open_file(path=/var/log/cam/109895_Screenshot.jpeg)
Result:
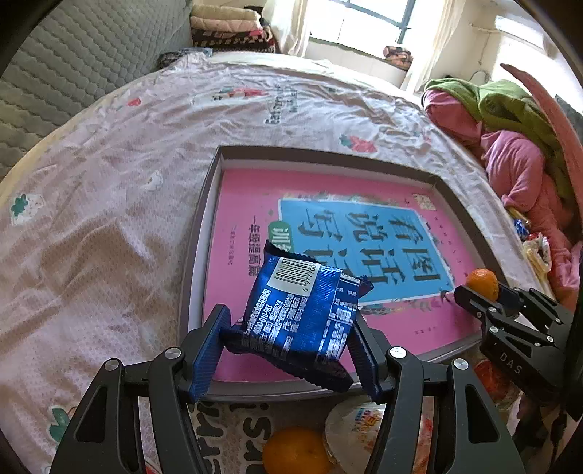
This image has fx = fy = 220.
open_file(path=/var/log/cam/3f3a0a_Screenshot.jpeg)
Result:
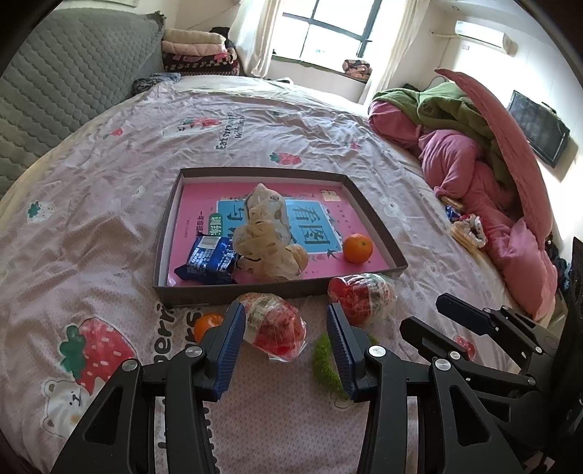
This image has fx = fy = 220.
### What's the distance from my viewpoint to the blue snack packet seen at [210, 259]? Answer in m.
0.222

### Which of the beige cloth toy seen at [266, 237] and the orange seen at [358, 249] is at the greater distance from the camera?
orange

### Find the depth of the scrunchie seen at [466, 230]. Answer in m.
0.460

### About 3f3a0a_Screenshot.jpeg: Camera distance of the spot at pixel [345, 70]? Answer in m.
2.091

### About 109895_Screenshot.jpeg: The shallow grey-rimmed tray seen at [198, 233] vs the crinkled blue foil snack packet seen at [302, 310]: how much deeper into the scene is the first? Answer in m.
0.056

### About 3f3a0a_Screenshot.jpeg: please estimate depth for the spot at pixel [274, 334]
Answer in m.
0.166

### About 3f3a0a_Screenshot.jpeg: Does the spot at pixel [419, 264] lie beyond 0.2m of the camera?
yes

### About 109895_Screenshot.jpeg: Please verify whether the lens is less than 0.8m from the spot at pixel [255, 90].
yes

